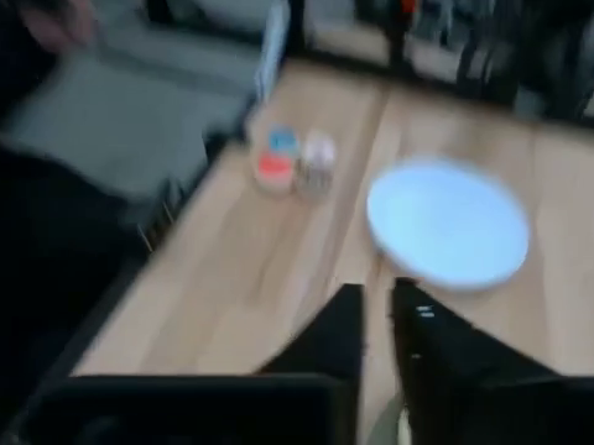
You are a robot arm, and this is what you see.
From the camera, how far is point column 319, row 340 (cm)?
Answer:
6.8 cm
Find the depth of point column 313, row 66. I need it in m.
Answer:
0.687 m
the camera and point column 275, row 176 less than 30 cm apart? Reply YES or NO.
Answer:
NO
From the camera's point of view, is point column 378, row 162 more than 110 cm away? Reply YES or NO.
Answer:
NO
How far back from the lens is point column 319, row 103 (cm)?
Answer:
61.9 cm
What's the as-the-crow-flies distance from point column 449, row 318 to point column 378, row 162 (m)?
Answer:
0.486 m
